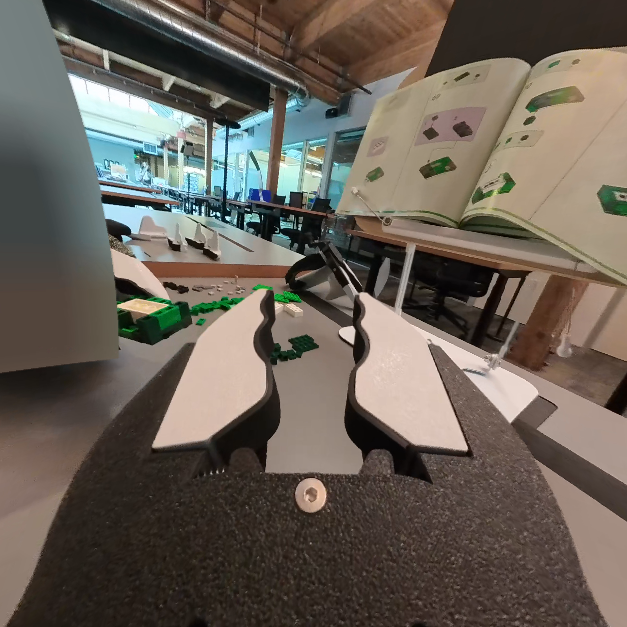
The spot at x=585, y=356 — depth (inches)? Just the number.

96.9

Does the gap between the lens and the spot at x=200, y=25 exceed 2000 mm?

yes

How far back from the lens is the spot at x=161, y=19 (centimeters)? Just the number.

326.3

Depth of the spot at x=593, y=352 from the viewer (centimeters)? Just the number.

263.4

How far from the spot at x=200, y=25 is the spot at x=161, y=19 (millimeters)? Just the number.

484

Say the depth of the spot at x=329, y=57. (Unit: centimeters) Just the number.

472.4

